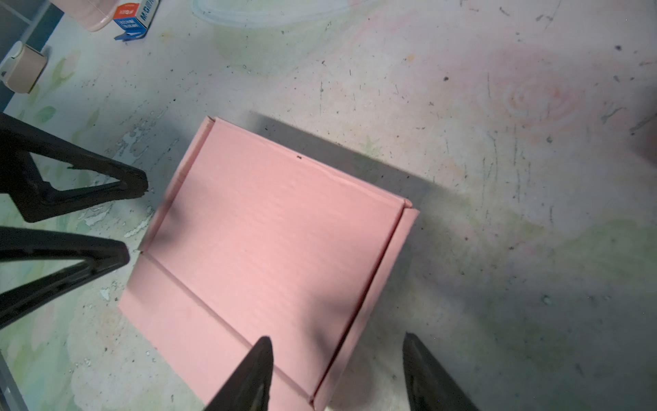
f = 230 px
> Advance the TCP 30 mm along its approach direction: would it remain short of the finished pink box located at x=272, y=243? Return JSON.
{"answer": true}
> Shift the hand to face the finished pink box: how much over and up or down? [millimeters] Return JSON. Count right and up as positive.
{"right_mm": -33, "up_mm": 15}
